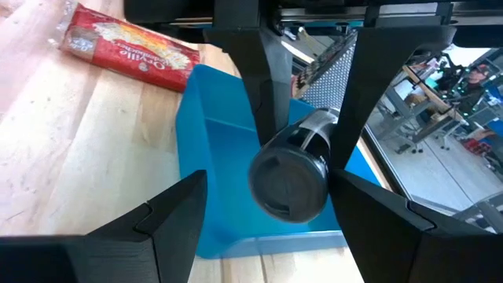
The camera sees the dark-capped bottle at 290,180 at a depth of four inches.
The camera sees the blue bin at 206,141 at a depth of eight inches.
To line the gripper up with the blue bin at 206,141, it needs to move two inches left.
